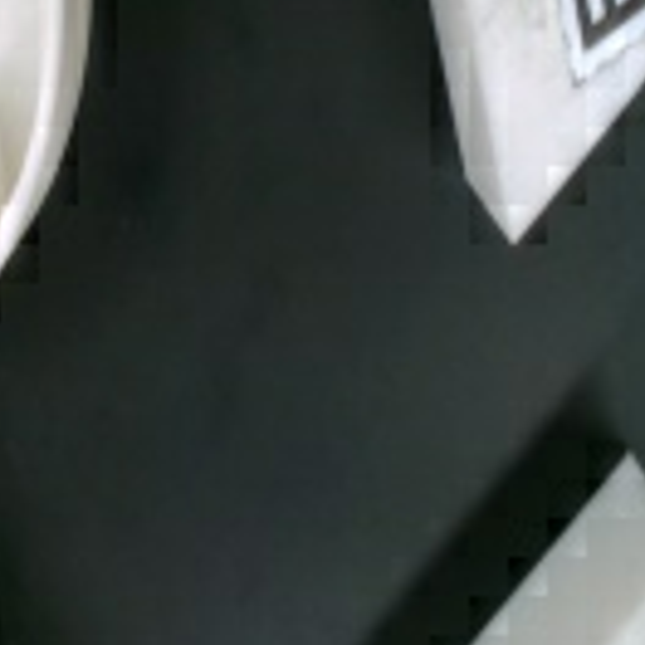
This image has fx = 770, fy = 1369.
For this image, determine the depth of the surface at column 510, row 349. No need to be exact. 20 centimeters
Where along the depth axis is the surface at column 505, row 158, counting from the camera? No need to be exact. 16 centimeters
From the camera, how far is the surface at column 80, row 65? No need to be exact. 17 centimeters
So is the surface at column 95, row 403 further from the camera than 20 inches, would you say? no
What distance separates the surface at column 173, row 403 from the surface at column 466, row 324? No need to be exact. 8 centimeters
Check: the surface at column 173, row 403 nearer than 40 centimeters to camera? yes
